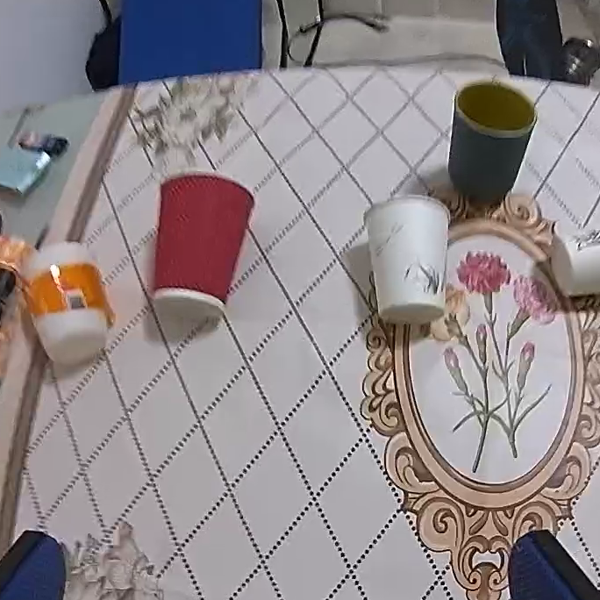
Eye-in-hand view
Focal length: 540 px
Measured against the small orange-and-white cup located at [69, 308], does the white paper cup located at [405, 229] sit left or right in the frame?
right
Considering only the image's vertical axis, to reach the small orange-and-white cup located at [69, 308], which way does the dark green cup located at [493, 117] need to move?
down
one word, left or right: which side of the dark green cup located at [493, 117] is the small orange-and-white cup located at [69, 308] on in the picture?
left
